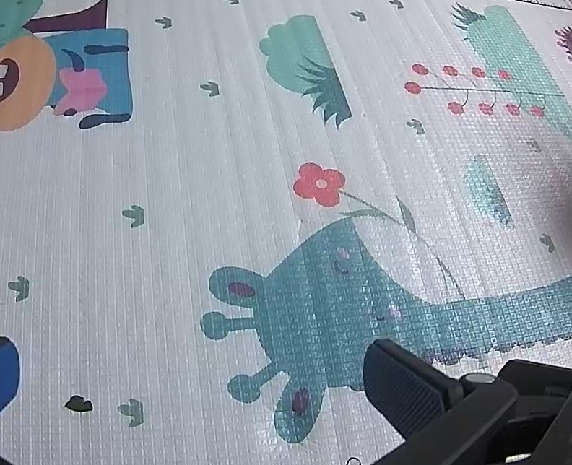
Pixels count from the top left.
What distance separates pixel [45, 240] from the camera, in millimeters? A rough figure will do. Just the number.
484

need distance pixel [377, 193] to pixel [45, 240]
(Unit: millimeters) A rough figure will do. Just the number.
351

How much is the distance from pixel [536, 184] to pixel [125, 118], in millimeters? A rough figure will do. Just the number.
515

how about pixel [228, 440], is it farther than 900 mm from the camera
no

